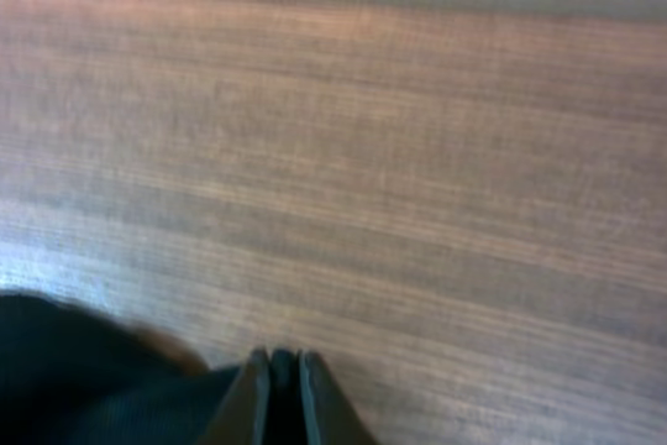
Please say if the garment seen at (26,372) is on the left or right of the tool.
left
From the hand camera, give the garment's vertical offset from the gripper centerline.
7 mm down
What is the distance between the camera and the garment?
102 mm
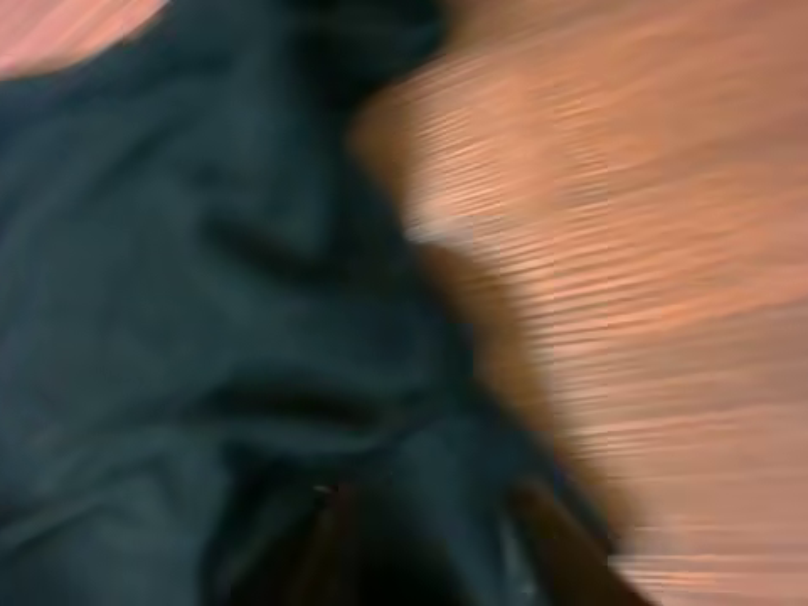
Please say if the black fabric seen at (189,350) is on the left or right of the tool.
left
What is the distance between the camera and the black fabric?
237 mm
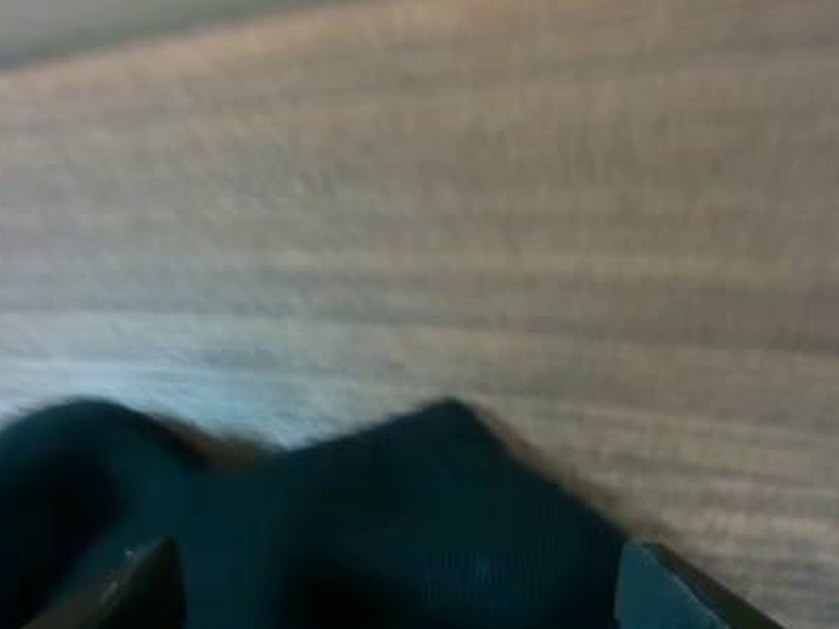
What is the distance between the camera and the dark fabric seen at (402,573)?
124 mm
